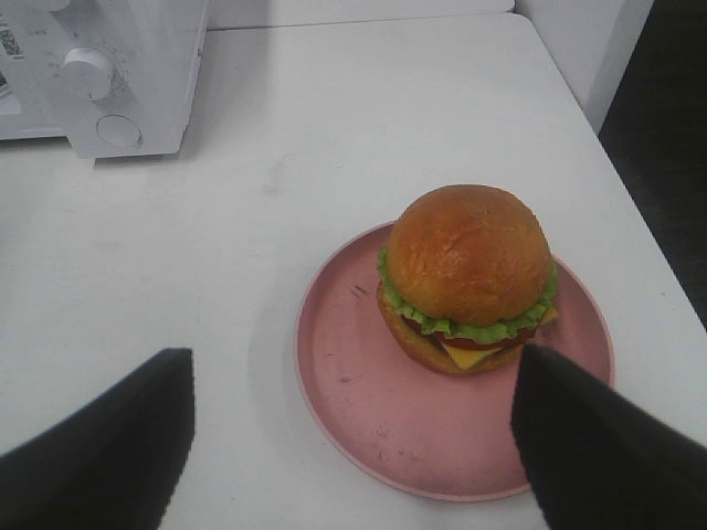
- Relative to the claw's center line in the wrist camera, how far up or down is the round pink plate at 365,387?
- A correction of 14.4cm down.
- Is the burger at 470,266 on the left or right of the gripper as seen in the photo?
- I'd say right.
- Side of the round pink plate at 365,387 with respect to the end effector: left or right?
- Right, judging by the image.
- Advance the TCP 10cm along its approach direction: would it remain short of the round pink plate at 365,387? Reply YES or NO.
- YES.
